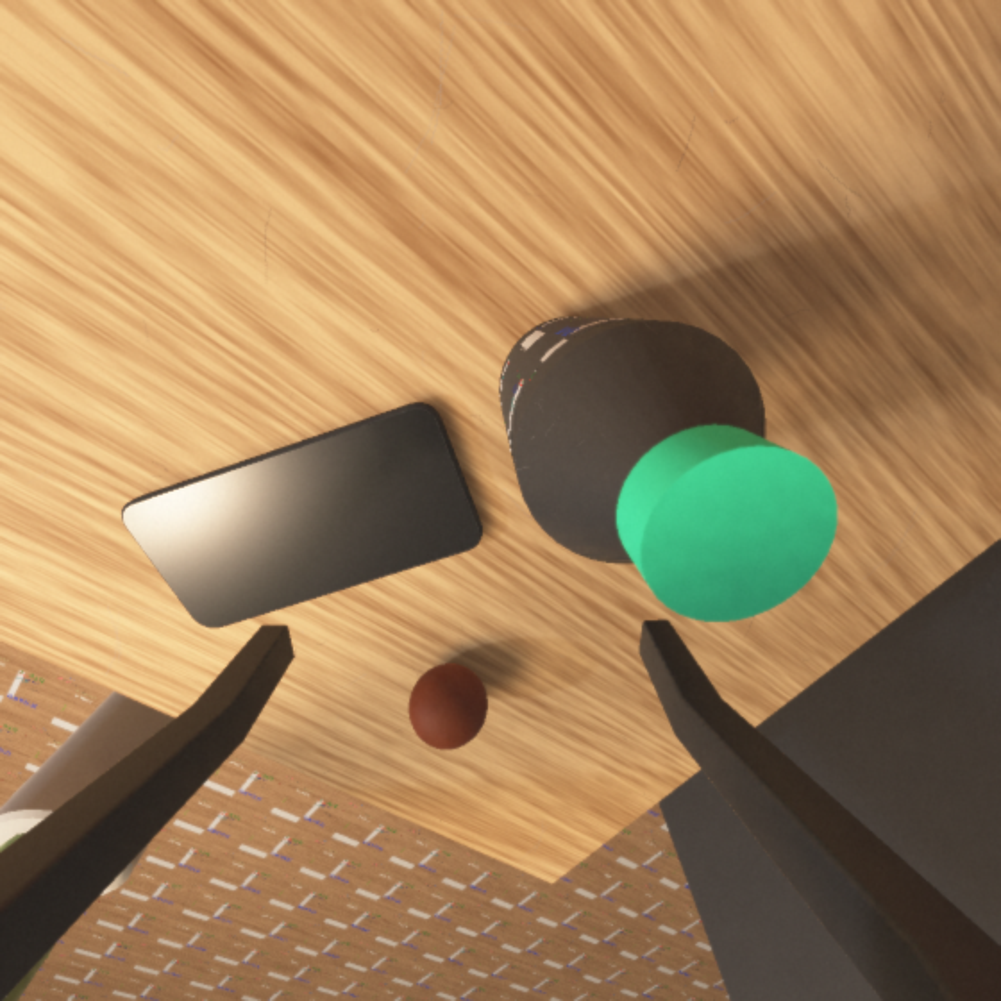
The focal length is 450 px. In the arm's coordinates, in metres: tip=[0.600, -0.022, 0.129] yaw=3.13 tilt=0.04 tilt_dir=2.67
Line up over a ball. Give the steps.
Ball: at (447, 706)
Where the gripper would land: (471, 516)
Error right in the image ≈ -0.014 m
Error up in the image ≈ -0.092 m
Image right, in the arm's axes = (cos(yaw), sin(yaw)) = (cos(3.13), sin(3.13)) = (-1.000, 0.012)
Image up, in the arm's axes = (-sin(yaw), cos(yaw)) = (-0.012, -1.000)
Move = error right · image right + error up · image up = -0.014 · (-1.000, 0.012) + (-0.092) · (-0.012, -1.000) = (0.015, 0.092) m
Target = tip + move = (0.600, -0.022) + (0.015, 0.092) = (0.615, 0.070) m
Length of the move = √(0.015² + 0.092²) = 0.093 m
Lined up before the move (within 0.02 m)? 0.093 ≥ 0.02, so no
